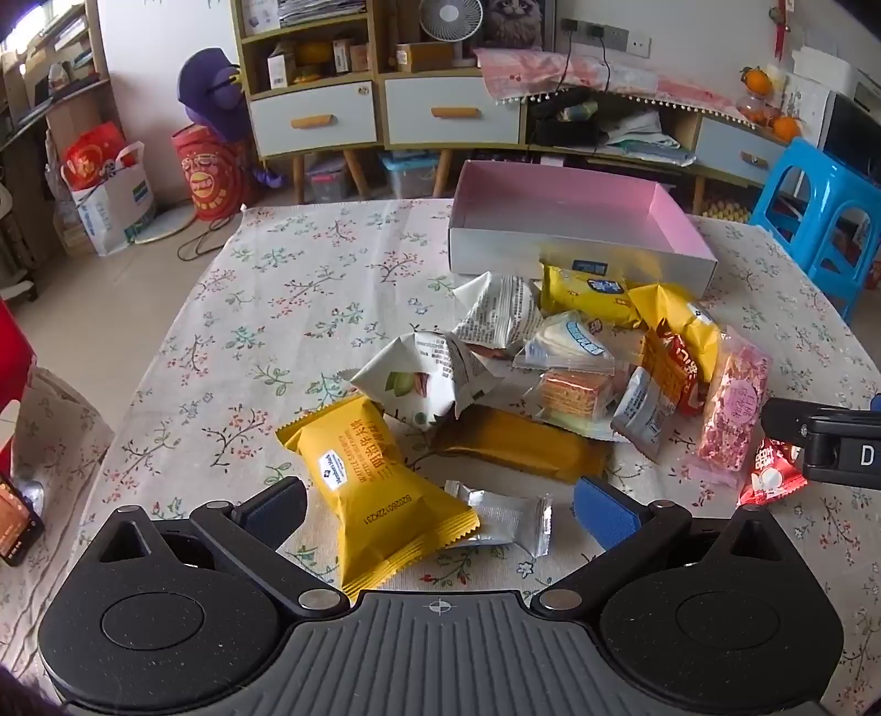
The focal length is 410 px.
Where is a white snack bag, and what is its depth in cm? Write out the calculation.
Pixel: (427, 374)
Endpoints: (386, 412), (457, 339)
Span in the image = √((457 − 386)² + (412 − 339)²) = 102 px
Real span ≈ 5.8 cm
Distance = focal length × real span ÷ span in the image = 410 × 5.8 ÷ 102 = 23.3 cm
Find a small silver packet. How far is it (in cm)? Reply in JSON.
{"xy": [509, 520], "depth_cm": 19.8}
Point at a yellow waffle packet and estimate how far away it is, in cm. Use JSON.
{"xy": [396, 518], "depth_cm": 18.2}
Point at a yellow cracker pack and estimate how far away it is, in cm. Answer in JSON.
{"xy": [598, 297], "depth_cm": 29.9}
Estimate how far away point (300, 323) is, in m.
0.33
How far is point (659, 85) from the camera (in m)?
0.82
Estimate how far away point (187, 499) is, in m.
0.22
